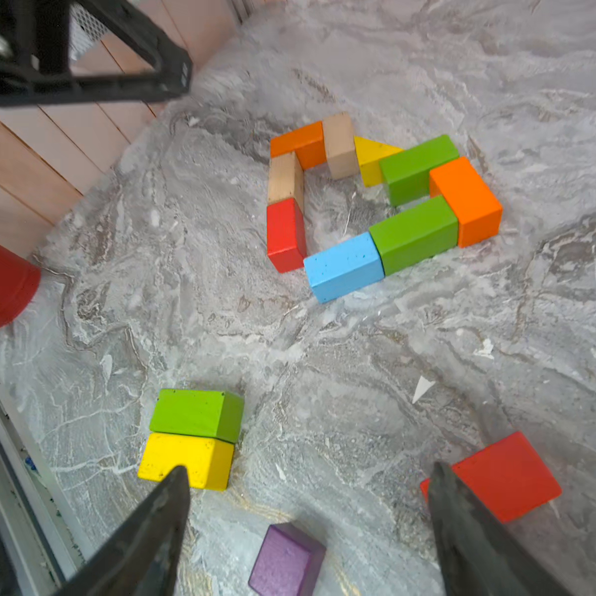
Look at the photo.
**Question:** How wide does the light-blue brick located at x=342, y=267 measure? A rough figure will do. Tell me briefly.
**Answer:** About 4cm across.

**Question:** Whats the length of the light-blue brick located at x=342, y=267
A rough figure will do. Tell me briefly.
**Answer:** 6cm end to end.

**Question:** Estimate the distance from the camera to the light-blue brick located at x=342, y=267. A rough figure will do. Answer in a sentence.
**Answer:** I'd estimate 26cm.

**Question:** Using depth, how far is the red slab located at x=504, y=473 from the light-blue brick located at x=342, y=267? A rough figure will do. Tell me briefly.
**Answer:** approx 16cm

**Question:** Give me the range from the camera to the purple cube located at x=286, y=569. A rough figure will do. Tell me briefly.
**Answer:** About 18cm from the camera.

